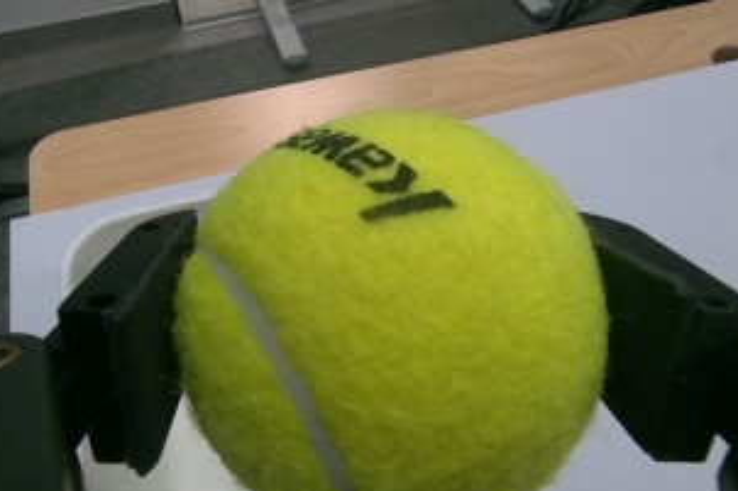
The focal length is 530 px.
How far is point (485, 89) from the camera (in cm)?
41.0
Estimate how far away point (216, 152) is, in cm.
37.0
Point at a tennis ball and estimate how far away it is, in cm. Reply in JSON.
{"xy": [389, 328], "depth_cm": 6.8}
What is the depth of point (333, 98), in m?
0.400
